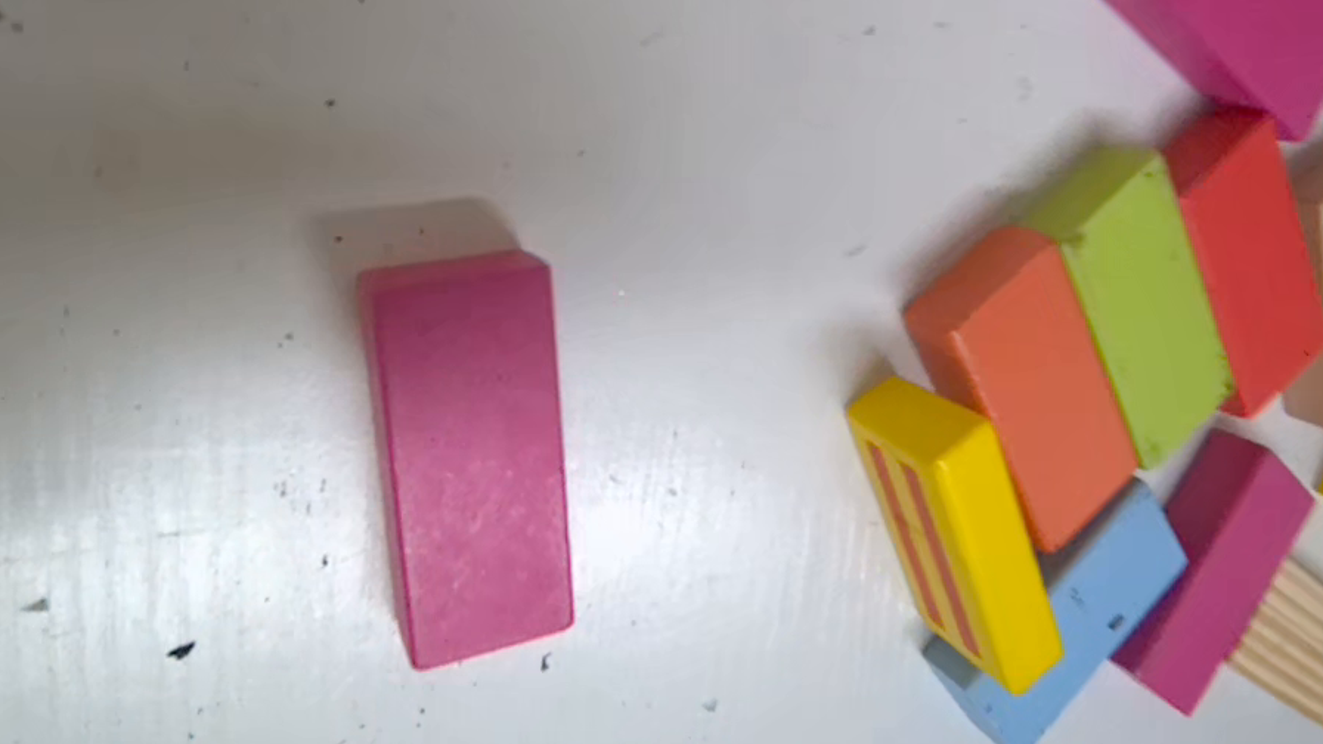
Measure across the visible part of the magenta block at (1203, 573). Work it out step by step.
Physical size ≈ 5.9 cm
Opposite edges: (1144, 683), (1269, 452)
Size in the image = √((1269 − 1144)² + (683 − 452)²) = 263 px
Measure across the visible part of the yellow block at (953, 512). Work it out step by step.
Physical size ≈ 6.2 cm
Opposite edges: (904, 381), (1020, 692)
Size in the image = √((1020 − 904)² + (692 − 381)²) = 332 px
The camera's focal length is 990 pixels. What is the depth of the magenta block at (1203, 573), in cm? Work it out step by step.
Distance = focal length × physical size / size in the image = 990 × 5.9 / 263 = 22.2 cm
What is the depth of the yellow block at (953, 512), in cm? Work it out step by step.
Distance = focal length × physical size / size in the image = 990 × 6.2 / 332 = 18.5 cm
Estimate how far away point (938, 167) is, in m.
0.20
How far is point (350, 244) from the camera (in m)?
0.15
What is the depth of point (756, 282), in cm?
18.5
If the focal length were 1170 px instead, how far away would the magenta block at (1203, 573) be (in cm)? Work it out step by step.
Distance = focal length × physical size / size in the image = 1170 × 5.9 / 263 = 26.2 cm
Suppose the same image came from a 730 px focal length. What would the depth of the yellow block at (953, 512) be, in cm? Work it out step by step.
Distance = focal length × physical size / size in the image = 730 × 6.2 / 332 = 13.6 cm
